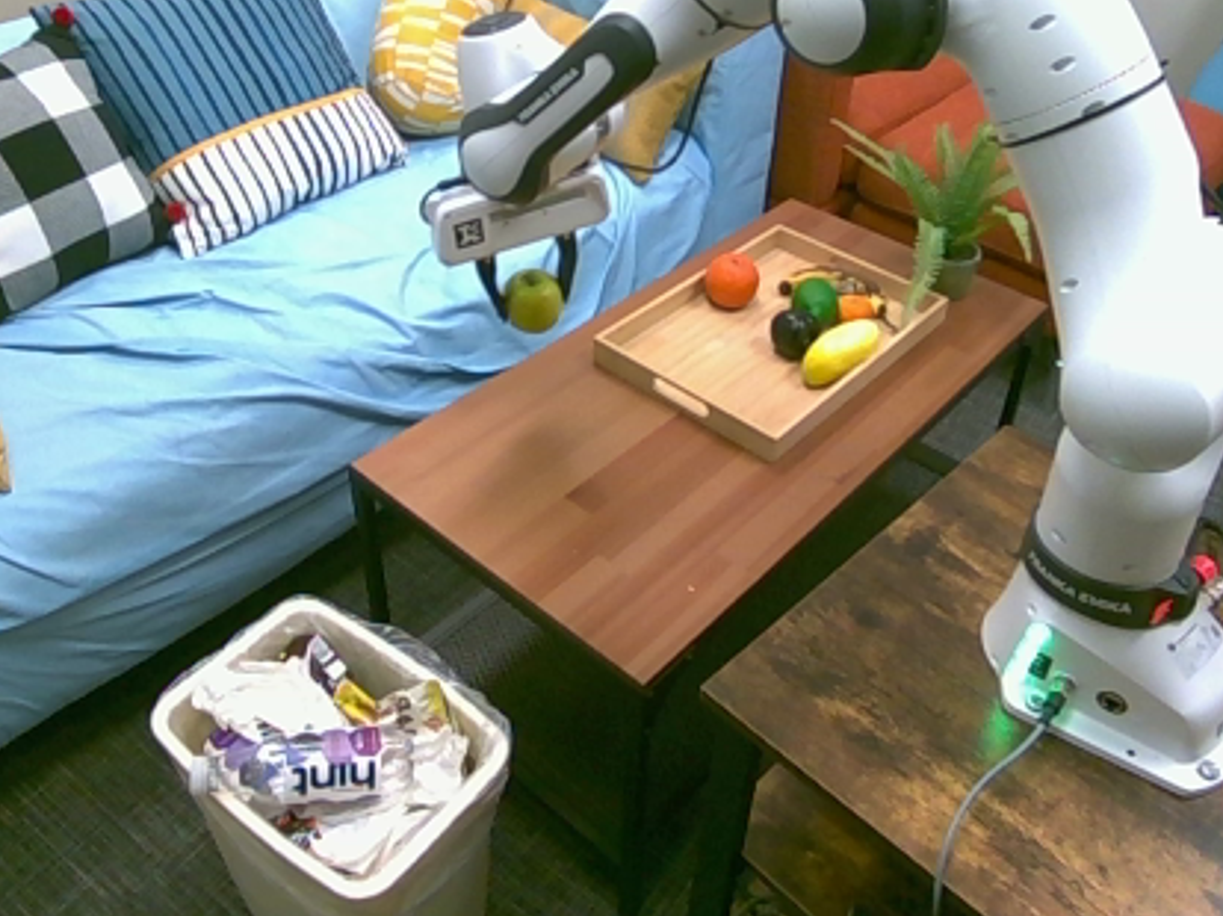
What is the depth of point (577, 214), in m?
1.29
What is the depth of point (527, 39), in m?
1.13
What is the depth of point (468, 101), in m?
1.17
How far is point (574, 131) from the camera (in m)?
1.01
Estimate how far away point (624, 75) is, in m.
0.95
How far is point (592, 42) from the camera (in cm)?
95.6
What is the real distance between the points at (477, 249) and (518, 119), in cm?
26.4
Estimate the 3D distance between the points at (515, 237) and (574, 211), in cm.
7.1
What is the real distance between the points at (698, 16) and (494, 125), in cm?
22.1
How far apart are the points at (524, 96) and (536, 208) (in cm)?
26.1
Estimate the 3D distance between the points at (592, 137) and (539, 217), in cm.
18.1
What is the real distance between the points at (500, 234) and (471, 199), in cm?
5.7
